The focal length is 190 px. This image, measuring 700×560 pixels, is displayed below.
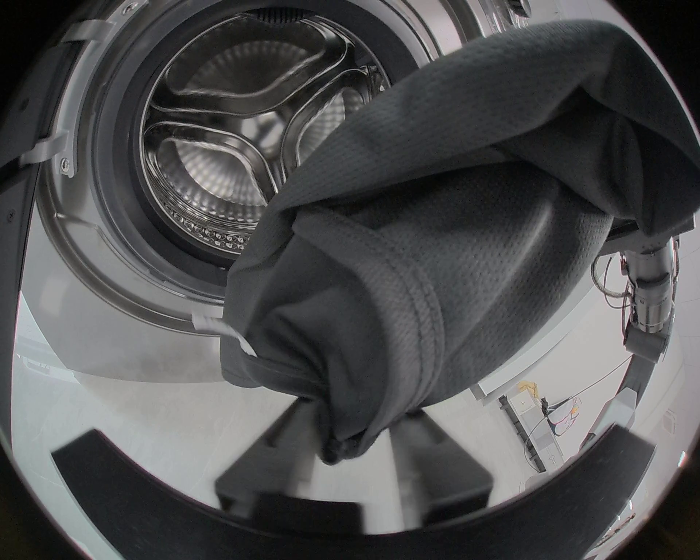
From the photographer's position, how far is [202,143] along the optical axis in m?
0.257

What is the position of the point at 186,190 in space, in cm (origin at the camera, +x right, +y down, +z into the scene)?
(-33.3, -18.2, 28.8)

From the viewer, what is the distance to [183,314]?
17.9 centimetres

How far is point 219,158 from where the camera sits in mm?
295

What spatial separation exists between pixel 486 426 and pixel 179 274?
203.8 cm

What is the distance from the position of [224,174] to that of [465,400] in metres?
1.862

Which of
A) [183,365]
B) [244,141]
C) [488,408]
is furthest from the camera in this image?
[488,408]

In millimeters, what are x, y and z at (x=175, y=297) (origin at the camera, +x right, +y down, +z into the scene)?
(-188, 19, 158)

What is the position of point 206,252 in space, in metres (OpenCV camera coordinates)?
(-0.182, -0.035, 0.204)

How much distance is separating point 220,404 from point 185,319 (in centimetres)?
28.0

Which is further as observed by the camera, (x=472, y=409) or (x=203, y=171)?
(x=472, y=409)

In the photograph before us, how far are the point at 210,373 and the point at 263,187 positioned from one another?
1.377 feet

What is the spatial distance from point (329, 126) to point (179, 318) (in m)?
0.465

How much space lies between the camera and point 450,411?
0.933 m

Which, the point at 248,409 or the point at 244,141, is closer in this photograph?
the point at 244,141

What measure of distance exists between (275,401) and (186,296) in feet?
1.283

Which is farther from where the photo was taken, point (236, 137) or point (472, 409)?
point (472, 409)

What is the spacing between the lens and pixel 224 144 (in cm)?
27.8

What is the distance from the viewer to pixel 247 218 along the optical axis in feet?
1.374

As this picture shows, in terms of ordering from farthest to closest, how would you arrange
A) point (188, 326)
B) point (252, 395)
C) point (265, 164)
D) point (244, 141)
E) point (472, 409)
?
1. point (472, 409)
2. point (252, 395)
3. point (265, 164)
4. point (244, 141)
5. point (188, 326)

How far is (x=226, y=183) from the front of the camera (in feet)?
1.106

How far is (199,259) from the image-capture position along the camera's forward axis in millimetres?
193

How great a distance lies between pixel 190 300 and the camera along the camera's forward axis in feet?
0.565
